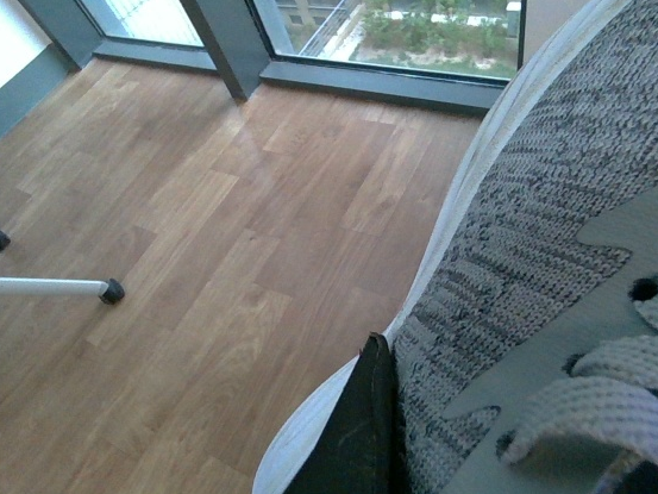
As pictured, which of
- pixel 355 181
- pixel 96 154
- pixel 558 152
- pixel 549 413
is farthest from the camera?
pixel 96 154

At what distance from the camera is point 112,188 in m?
1.282

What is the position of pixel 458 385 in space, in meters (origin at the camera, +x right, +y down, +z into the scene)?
(0.021, 0.022, 0.074)

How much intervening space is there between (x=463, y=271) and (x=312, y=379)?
0.756 meters

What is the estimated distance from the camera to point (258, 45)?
1307mm

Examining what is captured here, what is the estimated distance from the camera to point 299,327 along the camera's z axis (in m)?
0.871

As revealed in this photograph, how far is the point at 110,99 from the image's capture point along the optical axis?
1587 mm

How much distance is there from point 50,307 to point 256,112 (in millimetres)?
704

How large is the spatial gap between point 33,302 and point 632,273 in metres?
1.267

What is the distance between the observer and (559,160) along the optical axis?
8.1 cm

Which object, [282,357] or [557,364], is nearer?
[557,364]

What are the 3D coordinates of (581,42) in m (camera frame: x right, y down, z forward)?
(0.054, -0.044, 0.099)

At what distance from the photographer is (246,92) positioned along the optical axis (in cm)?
132.9

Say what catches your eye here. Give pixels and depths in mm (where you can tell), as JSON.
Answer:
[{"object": "wooden floor", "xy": [206, 251], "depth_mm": 1052}, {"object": "window", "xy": [419, 4]}]

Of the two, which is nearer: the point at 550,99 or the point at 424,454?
the point at 424,454

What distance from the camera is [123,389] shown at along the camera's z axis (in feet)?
2.956

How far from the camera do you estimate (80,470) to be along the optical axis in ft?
2.733

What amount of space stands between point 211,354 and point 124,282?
1.028 ft
